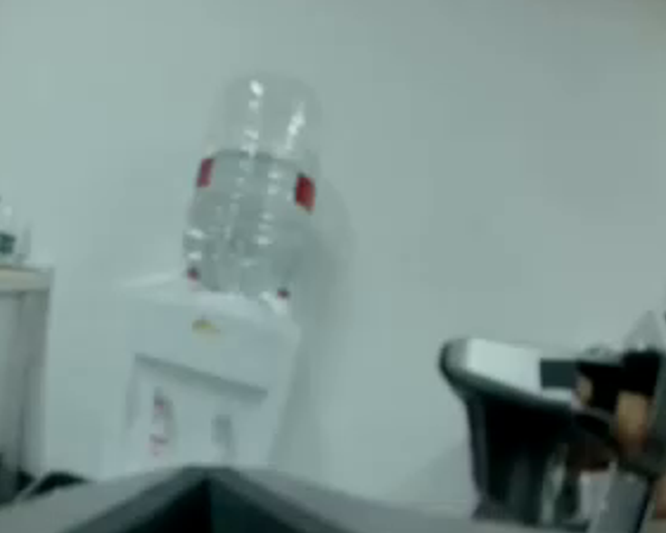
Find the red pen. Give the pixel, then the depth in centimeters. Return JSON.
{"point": null, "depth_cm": null}
How far away does the spot at pixel (x=10, y=15) sit from the point where this was shot? (Unit: centimeters) Return JSON.
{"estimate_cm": 83.8}
What's the z-distance of the dispenser at (x=195, y=373) from the camera? (Unit: centimeters) Return JSON.
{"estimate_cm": 57.0}
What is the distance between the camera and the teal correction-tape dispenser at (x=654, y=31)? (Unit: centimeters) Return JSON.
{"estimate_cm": null}
